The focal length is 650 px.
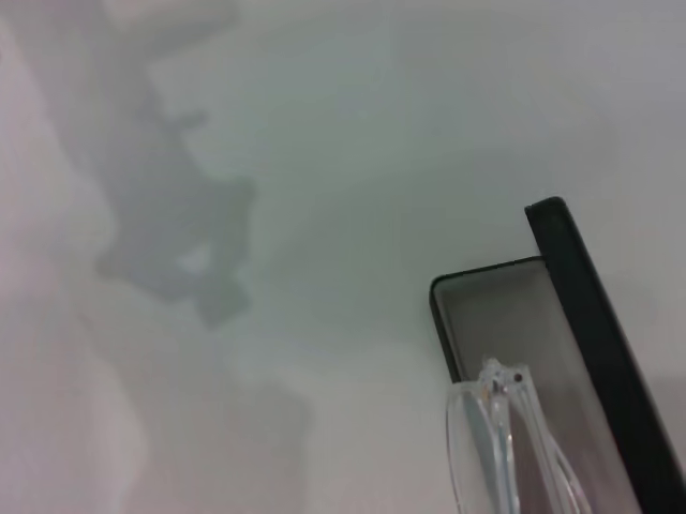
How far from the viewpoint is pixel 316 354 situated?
34.0 centimetres

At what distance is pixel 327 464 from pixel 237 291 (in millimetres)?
107

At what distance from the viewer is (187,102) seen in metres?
0.434

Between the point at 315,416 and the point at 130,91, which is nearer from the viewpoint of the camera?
the point at 315,416

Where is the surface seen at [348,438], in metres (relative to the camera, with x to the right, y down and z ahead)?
(-0.001, 0.088, 0.319)

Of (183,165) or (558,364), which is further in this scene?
(183,165)

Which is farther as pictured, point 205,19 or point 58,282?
point 205,19

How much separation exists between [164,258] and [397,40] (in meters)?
0.226

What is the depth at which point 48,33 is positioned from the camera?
479 millimetres

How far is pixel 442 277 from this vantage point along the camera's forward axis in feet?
1.101

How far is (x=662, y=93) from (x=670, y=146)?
0.043 meters

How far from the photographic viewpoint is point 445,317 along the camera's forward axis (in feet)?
1.078

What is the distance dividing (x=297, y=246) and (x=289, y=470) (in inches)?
4.89

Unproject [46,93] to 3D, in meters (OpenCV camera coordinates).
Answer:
(-0.207, -0.113, 0.447)

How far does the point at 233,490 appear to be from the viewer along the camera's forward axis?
1.018 feet

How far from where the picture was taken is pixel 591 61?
43.6cm

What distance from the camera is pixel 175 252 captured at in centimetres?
37.5
